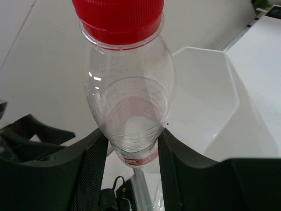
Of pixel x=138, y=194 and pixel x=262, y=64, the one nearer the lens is pixel x=262, y=64.
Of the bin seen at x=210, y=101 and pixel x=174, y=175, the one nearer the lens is pixel x=174, y=175.
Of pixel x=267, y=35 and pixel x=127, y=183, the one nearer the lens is pixel x=267, y=35.
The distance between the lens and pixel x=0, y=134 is 11.6 inches.
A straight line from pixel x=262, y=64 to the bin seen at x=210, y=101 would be 10.8 inches long.
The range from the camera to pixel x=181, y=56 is 12.5 inches.
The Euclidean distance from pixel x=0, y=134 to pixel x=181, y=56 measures 13.8 inches.
